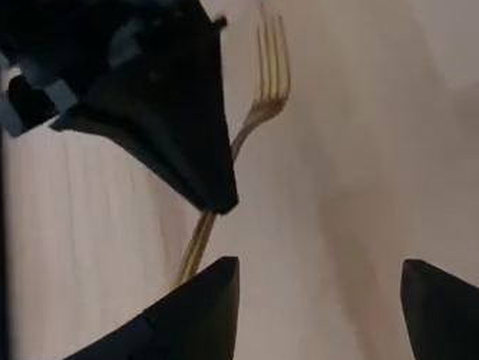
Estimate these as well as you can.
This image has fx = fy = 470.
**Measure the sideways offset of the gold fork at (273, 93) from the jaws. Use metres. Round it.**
Close to 0.02 m left.

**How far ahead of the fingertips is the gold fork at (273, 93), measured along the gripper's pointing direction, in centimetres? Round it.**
22 cm more.

